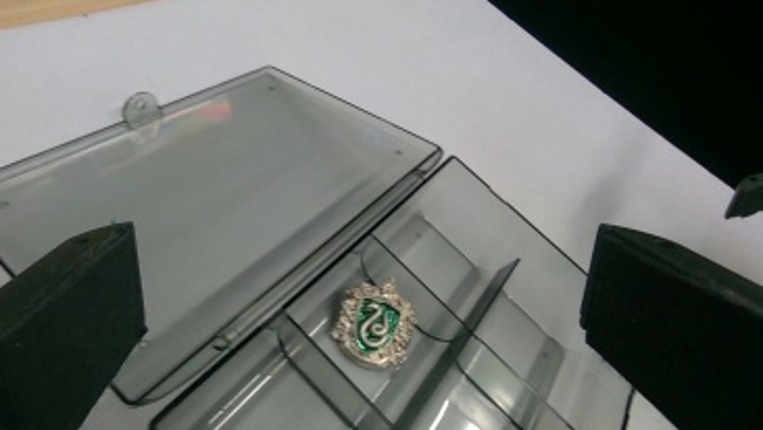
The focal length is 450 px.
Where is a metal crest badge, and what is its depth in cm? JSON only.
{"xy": [372, 332], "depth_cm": 19.9}
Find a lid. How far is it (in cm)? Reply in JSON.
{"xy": [251, 172], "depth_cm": 23.8}
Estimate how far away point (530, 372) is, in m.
0.226
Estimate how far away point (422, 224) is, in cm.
25.7
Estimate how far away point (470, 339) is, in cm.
22.4
